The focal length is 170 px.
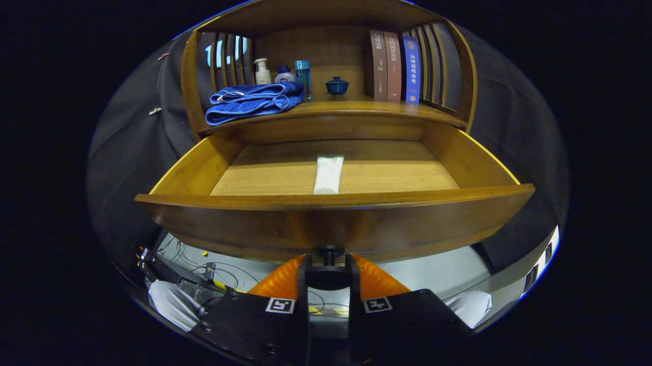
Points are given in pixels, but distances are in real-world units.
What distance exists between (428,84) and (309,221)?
479 millimetres

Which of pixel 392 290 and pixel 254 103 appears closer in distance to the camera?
pixel 392 290

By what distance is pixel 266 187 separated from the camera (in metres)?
0.28

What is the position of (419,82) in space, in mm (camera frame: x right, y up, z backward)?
(235, 326, -298)

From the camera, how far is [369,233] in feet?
0.38

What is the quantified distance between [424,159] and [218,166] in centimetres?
44.9

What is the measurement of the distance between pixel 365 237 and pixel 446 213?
67mm

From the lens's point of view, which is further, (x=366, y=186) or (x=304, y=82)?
(x=304, y=82)

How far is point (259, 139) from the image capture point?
399mm

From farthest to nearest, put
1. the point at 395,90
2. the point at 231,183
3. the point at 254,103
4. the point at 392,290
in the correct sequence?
the point at 395,90 → the point at 231,183 → the point at 254,103 → the point at 392,290

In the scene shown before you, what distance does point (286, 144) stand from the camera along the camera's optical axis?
1.295ft

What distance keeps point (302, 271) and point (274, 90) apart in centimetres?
32.2

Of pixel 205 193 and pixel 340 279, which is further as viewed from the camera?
pixel 205 193

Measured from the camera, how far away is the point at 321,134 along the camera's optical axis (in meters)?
0.39

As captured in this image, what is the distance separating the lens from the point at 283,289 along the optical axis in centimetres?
7.9

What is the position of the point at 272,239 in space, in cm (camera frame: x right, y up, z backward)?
(-4.7, -4.7, -12.6)

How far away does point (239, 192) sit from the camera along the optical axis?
271 millimetres

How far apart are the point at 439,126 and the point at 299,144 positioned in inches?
13.20

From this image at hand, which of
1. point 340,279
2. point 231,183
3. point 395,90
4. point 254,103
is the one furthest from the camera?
point 395,90

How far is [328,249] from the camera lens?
124 millimetres

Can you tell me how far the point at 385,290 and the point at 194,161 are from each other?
33.6 cm

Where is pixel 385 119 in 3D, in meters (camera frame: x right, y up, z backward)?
(0.133, 0.194, -0.353)

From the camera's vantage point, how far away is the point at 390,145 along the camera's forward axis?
36.6cm
